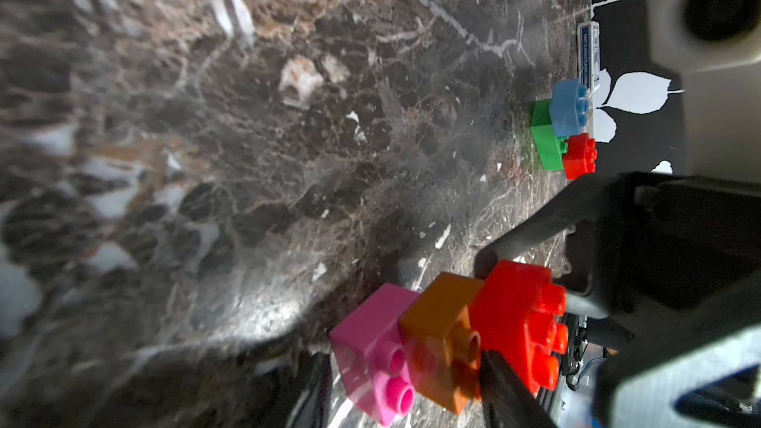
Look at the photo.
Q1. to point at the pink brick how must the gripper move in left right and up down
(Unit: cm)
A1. Left: 1.1cm, up: 0.8cm.

